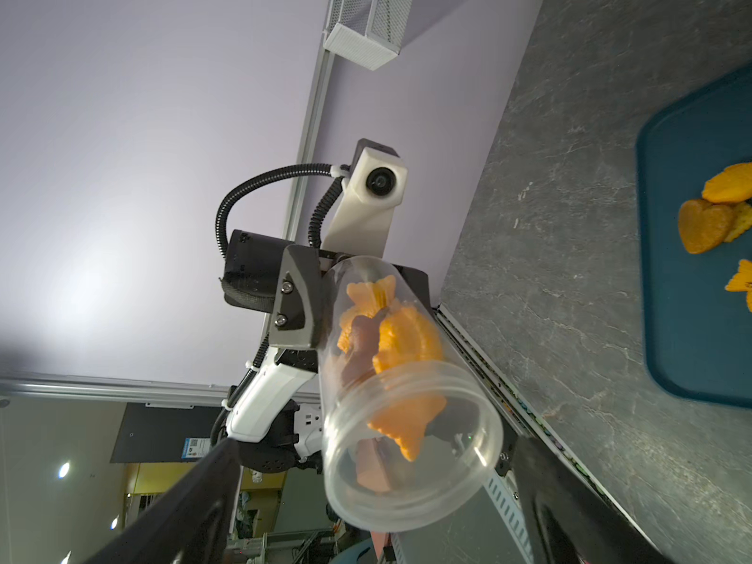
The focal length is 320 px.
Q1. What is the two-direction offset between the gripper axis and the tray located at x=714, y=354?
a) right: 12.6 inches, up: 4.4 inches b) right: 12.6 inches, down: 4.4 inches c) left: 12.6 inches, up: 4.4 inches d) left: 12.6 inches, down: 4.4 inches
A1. b)

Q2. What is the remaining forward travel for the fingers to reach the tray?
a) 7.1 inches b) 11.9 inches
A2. a)

